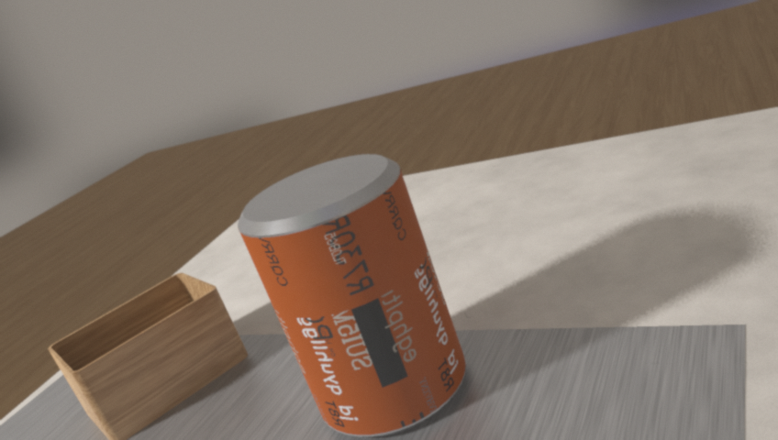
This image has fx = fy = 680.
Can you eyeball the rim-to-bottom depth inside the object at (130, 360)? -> 4.6cm
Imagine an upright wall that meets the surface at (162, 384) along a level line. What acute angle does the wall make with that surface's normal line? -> 90°
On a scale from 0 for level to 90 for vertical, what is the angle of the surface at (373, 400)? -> 90°
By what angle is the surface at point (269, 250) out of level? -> 90°
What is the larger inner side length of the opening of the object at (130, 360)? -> 8.5cm
